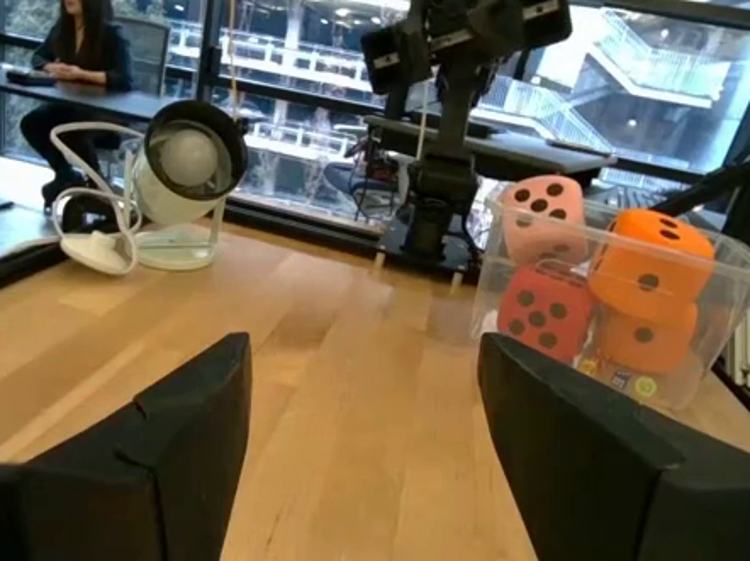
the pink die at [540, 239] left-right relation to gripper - Right
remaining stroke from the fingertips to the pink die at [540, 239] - 36.5 centimetres
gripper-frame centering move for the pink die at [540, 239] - Right 19.1 centimetres, then down 9.1 centimetres
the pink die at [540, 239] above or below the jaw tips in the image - Above
